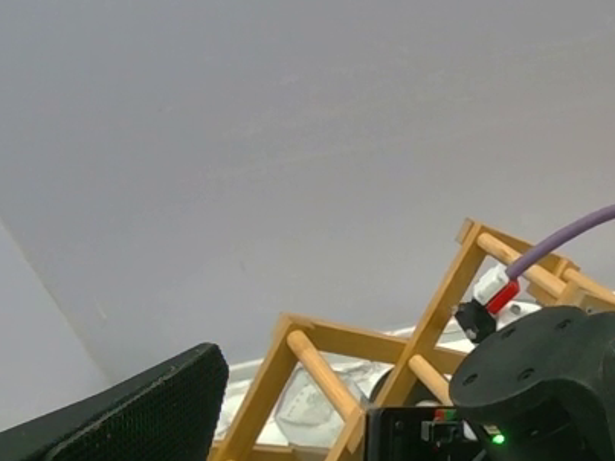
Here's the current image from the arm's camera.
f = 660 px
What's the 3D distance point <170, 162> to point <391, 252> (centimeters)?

23.9 cm.

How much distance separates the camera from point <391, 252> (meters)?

0.716 m.

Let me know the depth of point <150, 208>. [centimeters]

71.5 cm.

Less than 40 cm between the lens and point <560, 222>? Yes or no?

No.

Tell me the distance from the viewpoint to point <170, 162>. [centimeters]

68.6 cm.

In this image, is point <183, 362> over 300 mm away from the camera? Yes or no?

No.

